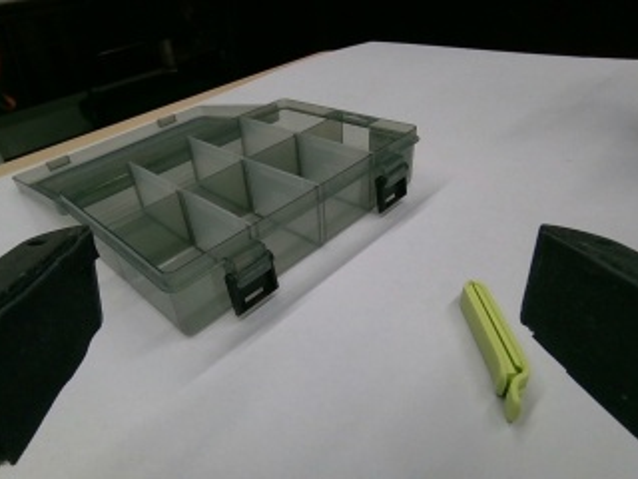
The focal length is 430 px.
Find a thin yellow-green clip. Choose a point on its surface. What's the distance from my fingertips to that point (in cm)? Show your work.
Where the fingertips would meet: pixel (320, 264), depth ≈ 11.2 cm
Thin yellow-green clip: pixel (499, 348), depth ≈ 16.9 cm
Forward = object depth − fingertip depth = 16.9 − 11.2 = 5.7 cm
Right of the fingertips ≈ 7.6 cm
Down from the fingertips ≈ 3.6 cm
Distance = √(forward² + right² + down²) = √(5.7² + 7.6² + 3.6²) = 10.2 cm
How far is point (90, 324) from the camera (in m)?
0.083
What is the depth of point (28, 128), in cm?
138.4
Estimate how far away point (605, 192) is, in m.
0.272
